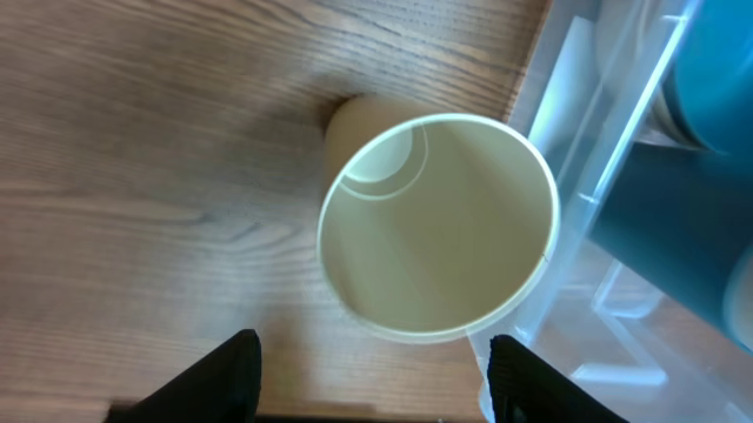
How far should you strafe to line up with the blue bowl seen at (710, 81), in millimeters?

243 mm to the right

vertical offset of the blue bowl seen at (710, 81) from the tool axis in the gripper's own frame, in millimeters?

37 mm up

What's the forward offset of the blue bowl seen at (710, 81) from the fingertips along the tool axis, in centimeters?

about 22.1 cm

